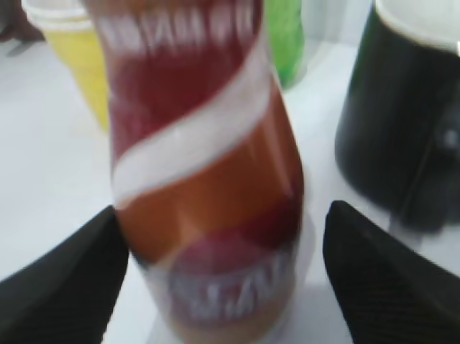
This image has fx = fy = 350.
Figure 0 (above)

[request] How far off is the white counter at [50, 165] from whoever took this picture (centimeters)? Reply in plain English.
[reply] It's roughly 20.6 centimeters from the lens.
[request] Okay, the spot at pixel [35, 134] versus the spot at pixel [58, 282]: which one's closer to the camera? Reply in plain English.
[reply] It's the spot at pixel [58, 282].
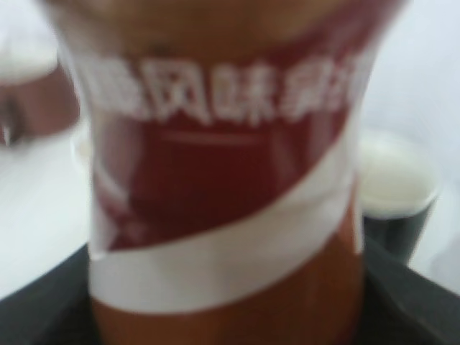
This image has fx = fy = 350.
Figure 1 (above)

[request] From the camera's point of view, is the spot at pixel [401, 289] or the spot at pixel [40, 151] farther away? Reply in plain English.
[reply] The spot at pixel [40, 151] is further.
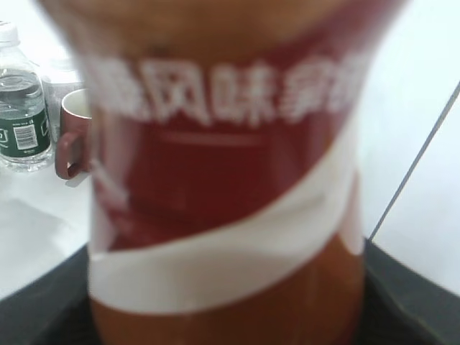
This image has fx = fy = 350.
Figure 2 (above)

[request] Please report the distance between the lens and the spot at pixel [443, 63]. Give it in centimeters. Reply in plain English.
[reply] Close to 31.8 centimeters.
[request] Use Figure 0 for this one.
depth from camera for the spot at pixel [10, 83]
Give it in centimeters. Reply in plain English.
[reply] The depth is 28.4 centimeters.
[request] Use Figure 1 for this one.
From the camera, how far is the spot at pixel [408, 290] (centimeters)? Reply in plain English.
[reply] Close to 7.1 centimeters.
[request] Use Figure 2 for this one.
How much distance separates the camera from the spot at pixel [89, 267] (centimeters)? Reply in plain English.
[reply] About 8.5 centimeters from the camera.
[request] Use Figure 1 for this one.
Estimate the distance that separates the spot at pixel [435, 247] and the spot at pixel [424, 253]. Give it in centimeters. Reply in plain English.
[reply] About 1.3 centimeters apart.
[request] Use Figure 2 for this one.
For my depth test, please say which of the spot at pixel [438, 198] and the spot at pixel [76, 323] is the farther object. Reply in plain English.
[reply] Farther: the spot at pixel [438, 198]
